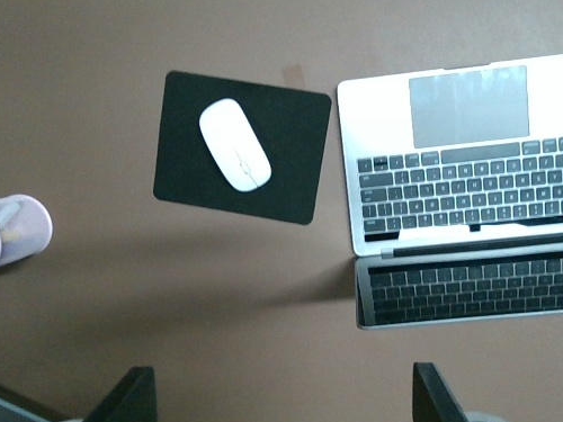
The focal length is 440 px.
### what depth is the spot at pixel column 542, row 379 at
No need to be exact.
528 millimeters

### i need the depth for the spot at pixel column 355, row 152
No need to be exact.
516 millimeters

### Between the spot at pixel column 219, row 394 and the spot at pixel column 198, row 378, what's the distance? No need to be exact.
35 millimeters

